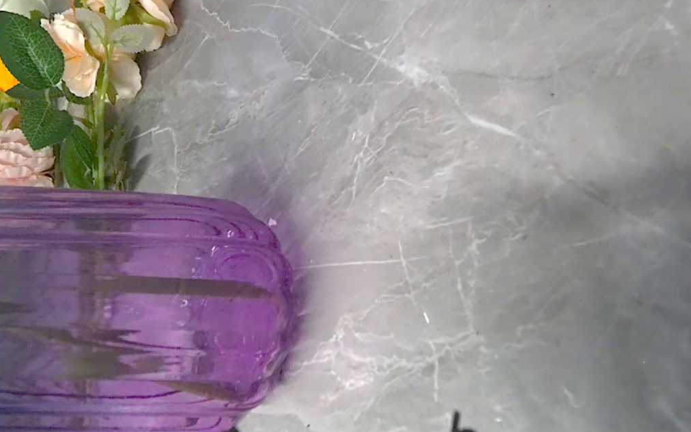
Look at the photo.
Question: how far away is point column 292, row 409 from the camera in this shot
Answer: 21.7 cm

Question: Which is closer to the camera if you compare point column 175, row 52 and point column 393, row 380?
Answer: point column 393, row 380

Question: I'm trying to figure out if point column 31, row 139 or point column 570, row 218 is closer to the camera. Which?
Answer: point column 570, row 218

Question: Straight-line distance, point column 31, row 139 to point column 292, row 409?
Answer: 22.6 cm

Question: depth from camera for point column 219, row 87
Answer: 29.5 cm

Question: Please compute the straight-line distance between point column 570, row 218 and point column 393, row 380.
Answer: 8.9 cm

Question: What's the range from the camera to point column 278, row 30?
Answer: 26.9 cm

